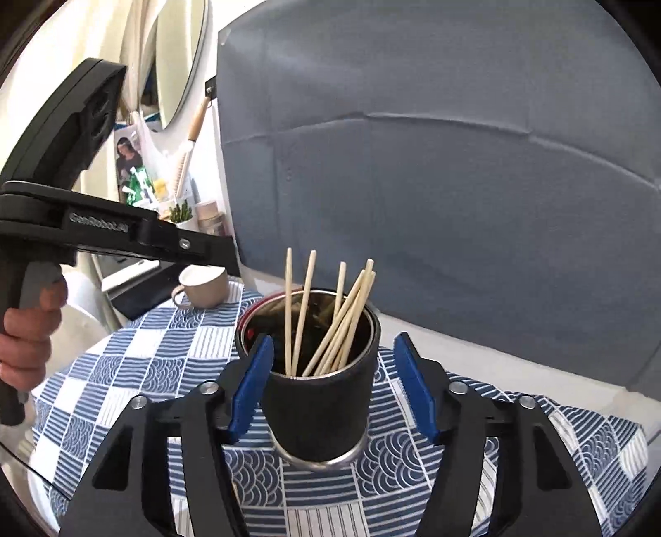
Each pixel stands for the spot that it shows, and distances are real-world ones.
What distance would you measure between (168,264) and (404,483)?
23.30 inches

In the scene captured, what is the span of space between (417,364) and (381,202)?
0.284 meters

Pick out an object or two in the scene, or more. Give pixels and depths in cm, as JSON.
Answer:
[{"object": "checked cloth", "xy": [136, 372], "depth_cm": 30.7}, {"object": "cup", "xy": [318, 397], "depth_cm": 14.7}]

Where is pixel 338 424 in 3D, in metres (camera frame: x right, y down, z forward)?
(0.007, 0.117, 0.175)

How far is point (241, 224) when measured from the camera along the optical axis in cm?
57.0

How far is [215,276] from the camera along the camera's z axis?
0.444 metres

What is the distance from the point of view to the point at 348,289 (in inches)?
17.68

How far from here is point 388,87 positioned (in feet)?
0.831

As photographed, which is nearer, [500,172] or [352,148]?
[500,172]

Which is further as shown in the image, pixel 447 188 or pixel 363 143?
pixel 363 143

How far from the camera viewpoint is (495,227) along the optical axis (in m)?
0.257

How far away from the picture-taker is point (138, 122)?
73.0 centimetres

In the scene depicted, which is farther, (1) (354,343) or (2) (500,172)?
(2) (500,172)

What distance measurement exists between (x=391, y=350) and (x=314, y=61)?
1.513 feet

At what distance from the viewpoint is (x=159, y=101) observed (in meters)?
0.764

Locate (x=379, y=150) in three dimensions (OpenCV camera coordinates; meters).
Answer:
(0.066, -0.165, 0.304)

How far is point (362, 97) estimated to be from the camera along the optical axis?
279 mm

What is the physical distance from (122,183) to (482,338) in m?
1.308
